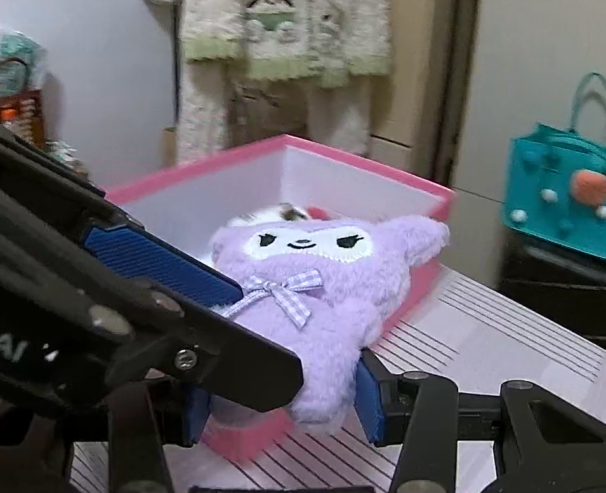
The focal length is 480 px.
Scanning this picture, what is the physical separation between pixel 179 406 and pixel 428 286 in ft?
1.21

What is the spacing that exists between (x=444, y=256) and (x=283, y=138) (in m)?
0.82

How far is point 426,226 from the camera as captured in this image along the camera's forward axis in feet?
0.65

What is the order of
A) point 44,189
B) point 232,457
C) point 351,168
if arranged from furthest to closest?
1. point 351,168
2. point 232,457
3. point 44,189

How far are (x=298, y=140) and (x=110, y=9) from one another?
3.649ft

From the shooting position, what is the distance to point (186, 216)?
0.42 m

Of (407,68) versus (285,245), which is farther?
(407,68)

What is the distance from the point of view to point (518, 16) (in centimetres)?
87.8

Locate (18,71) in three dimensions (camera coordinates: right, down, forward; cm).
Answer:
(-74.0, -46.1, 101.2)

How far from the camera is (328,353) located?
0.14m

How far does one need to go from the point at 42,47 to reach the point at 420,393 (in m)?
1.32

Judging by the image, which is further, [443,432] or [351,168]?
[351,168]

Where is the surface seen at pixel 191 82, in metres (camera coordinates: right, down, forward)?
(-0.240, -0.357, 0.963)

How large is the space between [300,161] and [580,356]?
0.35 metres

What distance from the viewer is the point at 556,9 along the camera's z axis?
2.688 feet

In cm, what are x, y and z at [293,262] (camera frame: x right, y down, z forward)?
(-0.3, 0.6, 16.7)

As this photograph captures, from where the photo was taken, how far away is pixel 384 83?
1.25 metres

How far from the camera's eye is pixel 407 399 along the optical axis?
111 millimetres

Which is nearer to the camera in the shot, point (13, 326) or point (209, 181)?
point (13, 326)

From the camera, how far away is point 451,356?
1.248 feet

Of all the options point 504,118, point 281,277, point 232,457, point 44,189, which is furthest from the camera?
point 504,118

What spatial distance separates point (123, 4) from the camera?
1.25 metres
